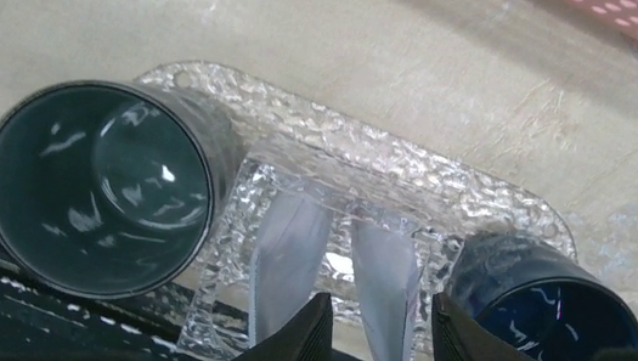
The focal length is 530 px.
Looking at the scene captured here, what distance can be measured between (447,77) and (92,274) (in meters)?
0.20

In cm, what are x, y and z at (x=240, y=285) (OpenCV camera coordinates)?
(-3.4, 4.6, 23.9)

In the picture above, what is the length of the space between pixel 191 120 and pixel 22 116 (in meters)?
0.06

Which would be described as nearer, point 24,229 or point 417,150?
point 24,229

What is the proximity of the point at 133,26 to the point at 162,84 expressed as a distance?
0.03 meters

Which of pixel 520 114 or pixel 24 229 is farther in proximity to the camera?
pixel 520 114

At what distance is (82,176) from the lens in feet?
0.93

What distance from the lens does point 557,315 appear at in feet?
0.98

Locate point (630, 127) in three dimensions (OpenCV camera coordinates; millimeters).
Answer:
(185, -32, 291)

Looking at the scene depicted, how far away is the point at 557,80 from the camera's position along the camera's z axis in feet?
0.95

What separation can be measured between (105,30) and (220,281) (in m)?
0.16

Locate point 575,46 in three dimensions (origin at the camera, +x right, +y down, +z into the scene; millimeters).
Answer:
(148, -77, 285)

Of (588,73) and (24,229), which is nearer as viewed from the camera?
(24,229)

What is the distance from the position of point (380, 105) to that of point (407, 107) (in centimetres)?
1.5

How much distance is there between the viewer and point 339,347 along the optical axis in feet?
1.08

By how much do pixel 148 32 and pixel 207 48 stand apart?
0.03 meters

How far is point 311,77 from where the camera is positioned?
11.75 inches

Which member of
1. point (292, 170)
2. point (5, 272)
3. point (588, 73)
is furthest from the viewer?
point (5, 272)

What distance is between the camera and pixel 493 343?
9.6cm

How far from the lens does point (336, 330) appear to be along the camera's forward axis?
0.33 m

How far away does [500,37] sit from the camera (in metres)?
0.29

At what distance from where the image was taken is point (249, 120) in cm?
30.4

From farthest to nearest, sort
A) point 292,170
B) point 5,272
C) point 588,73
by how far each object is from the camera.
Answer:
point 5,272
point 588,73
point 292,170
